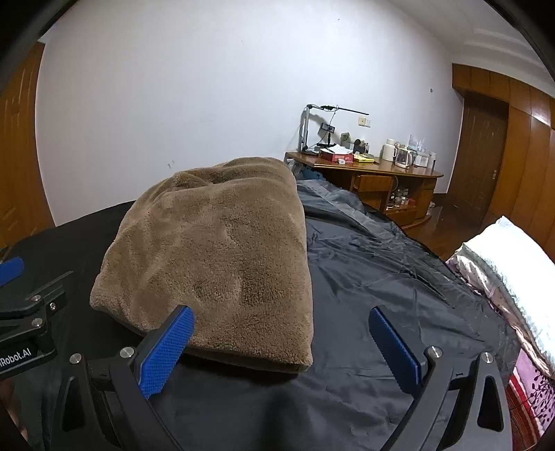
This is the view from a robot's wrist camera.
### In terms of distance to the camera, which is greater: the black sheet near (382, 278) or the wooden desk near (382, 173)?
the wooden desk

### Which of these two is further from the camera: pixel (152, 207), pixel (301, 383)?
pixel (152, 207)

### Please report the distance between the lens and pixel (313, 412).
13.8cm

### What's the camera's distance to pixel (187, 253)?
19.0cm

